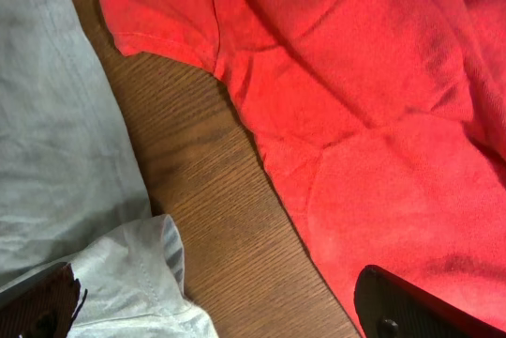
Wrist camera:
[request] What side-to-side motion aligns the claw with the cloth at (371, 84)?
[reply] right 88 millimeters
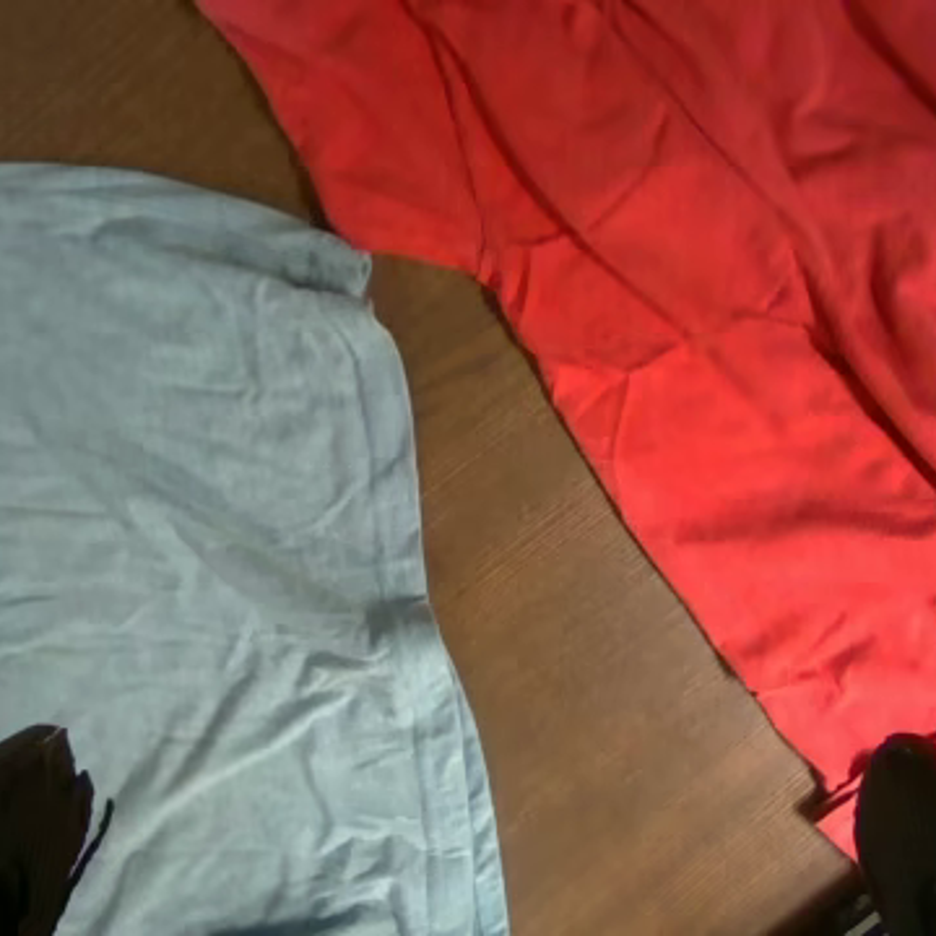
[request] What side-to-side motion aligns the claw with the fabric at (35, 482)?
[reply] left 193 millimeters
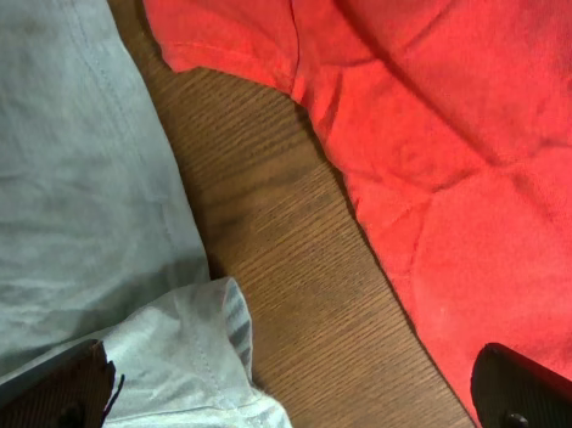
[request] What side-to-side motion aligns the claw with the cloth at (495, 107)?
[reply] right 89 millimeters
